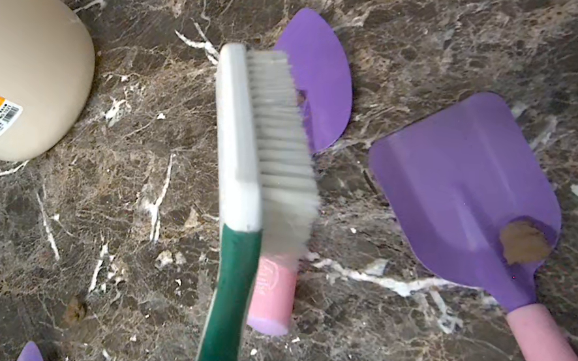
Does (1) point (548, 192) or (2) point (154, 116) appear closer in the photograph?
(1) point (548, 192)

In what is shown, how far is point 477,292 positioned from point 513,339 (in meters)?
0.02

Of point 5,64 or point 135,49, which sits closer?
point 5,64

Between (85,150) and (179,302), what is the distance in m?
0.18

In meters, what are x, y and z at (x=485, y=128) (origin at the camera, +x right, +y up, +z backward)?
(0.100, 0.026, -0.257)

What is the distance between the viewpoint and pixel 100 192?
14.91 inches

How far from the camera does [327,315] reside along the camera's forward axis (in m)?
0.28

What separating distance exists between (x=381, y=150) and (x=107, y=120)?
267mm

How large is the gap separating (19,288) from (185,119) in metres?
0.22

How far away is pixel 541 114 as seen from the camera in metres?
0.27

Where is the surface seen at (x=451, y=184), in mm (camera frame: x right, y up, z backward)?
(84, -1, -263)

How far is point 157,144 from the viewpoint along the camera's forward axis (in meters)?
0.37

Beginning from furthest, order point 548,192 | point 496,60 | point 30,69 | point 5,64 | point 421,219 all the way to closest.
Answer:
point 30,69 → point 5,64 → point 496,60 → point 421,219 → point 548,192

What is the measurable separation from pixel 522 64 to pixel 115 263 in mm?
309

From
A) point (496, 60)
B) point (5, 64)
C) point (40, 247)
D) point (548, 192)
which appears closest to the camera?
point (548, 192)

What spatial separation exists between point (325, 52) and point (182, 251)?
0.563 ft

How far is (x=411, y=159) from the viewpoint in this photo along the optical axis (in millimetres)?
268

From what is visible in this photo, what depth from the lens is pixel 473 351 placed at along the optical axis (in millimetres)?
247

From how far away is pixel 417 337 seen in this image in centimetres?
25.7

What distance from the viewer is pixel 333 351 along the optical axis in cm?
26.9

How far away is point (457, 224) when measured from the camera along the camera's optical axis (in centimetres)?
26.0

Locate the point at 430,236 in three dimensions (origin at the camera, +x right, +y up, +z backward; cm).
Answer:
(7.3, -2.8, -26.1)

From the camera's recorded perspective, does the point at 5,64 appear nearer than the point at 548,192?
No
